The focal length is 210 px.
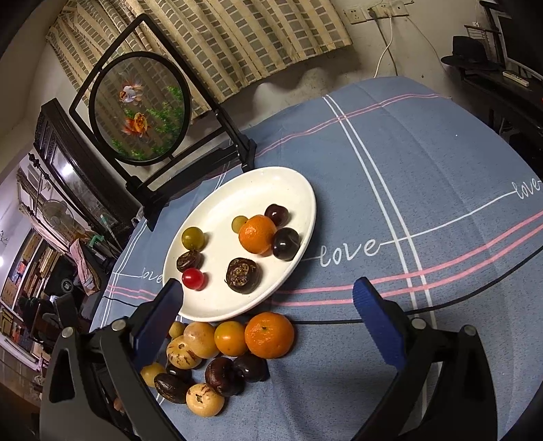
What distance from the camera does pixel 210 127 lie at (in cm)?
106.4

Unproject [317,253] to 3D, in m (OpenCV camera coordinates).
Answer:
(0.050, 0.036, 0.223)

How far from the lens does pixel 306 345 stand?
16.4 centimetres

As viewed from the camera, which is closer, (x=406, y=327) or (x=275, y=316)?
(x=406, y=327)

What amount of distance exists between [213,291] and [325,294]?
0.479ft

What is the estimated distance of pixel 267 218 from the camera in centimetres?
24.4

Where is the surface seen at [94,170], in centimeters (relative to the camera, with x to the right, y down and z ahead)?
(-133.8, -38.4, 114.6)

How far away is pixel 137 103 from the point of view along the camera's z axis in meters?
0.357

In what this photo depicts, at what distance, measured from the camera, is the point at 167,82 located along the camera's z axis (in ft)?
1.105

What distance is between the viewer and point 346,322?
0.159m

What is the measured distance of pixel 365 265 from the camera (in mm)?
182

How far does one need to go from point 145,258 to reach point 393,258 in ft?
1.652

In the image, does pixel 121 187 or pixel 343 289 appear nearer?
pixel 343 289

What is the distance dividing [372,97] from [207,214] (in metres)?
0.417

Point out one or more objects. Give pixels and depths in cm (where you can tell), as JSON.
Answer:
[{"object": "beige checked curtain", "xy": [237, 41], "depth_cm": 69.6}, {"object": "blue-grey tablecloth", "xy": [392, 161], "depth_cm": 23.5}, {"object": "black hat", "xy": [468, 53]}, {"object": "dark wooden cabinet", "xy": [76, 165]}, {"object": "small bright lamp", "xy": [0, 260]}, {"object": "white cable", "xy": [392, 33]}]

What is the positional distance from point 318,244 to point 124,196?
67.82 inches

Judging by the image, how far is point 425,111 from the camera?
0.834 feet

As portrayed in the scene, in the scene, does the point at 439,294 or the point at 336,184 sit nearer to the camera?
the point at 439,294
